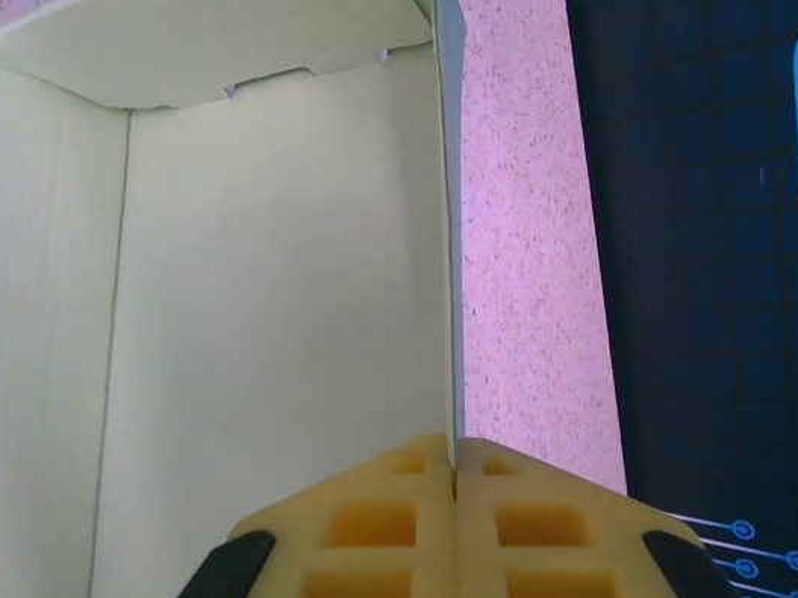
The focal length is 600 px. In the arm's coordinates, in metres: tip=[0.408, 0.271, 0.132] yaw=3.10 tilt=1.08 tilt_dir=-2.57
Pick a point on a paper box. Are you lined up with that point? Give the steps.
Paper box: pixel (211, 312)
Spot straight below the gripper: (96, 398)
Offset right in the image ≈ 0.012 m
Offset up in the image ≈ 0.024 m
Image right, in the arm's axes = (cos(yaw), sin(yaw)) = (cos(3.10), sin(3.10)) = (-0.999, 0.042)
Image up, in the arm's axes = (-sin(yaw), cos(yaw)) = (-0.042, -0.999)
Move = offset right × image right + offset up × image up = 0.012 × (-0.999, 0.042) + 0.024 × (-0.042, -0.999) = (-0.013, -0.023) m
Target = tip + move = (0.408, 0.271) + (-0.013, -0.023) = (0.395, 0.248) m
Distance to move = √((-0.013)² + (-0.023)²) = 0.026 m
Lined up (within 0.02 m)? 0.026 ≥ 0.02, so no
